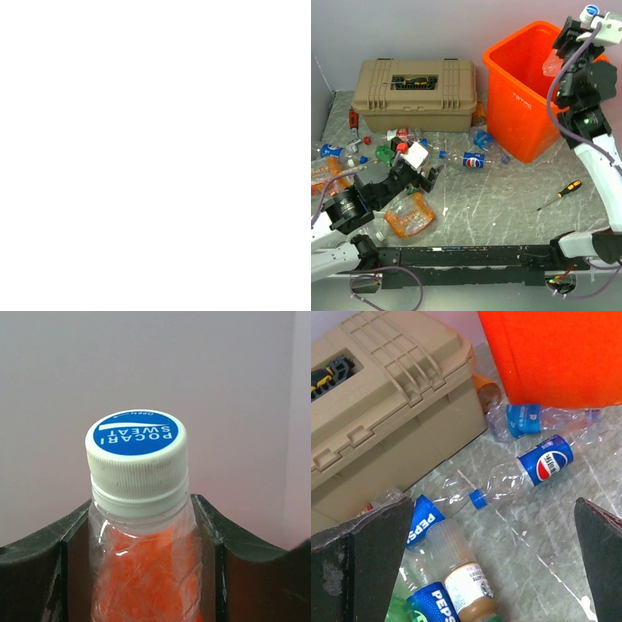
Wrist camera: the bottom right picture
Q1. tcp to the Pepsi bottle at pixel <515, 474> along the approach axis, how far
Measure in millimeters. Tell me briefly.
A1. Around 182 mm to go.

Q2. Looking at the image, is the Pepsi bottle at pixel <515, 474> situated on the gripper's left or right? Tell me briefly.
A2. Right!

